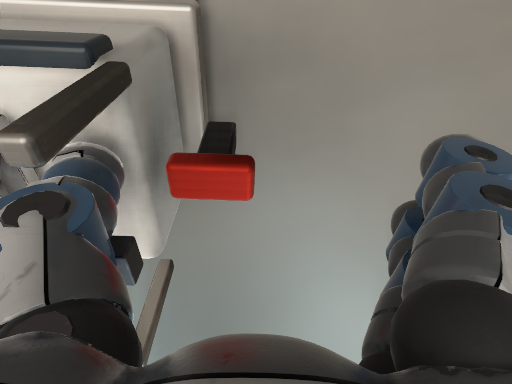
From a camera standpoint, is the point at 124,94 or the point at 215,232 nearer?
the point at 124,94

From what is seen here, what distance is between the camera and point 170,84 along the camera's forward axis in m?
0.168

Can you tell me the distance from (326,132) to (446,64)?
0.090m

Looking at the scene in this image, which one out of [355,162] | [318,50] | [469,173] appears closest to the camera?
[469,173]

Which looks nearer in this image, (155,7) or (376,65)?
(155,7)

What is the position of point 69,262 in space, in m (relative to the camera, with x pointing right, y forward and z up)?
(-0.040, 0.062, -0.015)

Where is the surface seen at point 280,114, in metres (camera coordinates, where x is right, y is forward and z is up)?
(0.019, 0.219, 0.059)

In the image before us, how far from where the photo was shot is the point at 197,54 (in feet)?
0.572

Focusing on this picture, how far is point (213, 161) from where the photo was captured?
133mm

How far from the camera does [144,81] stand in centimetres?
12.9

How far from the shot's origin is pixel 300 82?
20.4cm

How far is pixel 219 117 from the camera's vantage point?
22.1 cm

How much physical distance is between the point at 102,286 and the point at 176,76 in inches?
5.99

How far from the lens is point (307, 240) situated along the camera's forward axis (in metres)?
0.306

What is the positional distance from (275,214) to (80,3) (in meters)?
0.212

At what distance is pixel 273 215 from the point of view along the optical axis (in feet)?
0.932

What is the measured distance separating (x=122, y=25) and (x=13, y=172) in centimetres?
9.2

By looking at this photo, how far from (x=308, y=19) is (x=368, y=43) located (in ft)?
0.141

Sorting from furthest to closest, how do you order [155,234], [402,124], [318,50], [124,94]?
1. [402,124]
2. [318,50]
3. [155,234]
4. [124,94]

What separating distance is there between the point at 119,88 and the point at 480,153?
11.3cm

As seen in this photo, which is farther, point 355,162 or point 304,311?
point 304,311

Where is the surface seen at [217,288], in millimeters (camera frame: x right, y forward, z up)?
(-49, 363, -122)

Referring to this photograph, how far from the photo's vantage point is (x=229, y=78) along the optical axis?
0.665 ft
